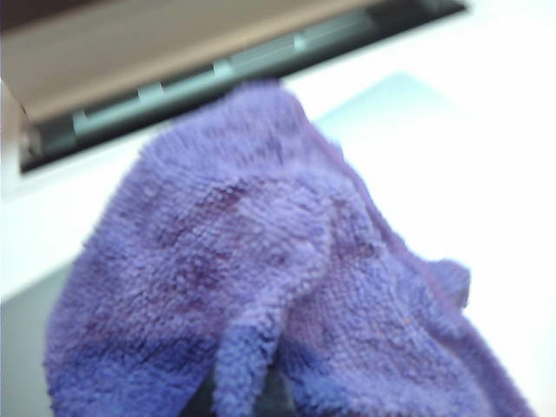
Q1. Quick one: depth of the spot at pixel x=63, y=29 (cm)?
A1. 32.1cm

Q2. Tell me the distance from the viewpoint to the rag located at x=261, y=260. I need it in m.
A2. 0.112m

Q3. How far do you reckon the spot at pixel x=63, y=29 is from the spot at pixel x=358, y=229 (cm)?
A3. 32.3cm

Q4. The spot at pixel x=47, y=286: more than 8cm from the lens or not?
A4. yes

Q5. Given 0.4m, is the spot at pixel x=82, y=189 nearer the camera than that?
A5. yes

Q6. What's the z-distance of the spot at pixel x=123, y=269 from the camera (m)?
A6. 0.109m

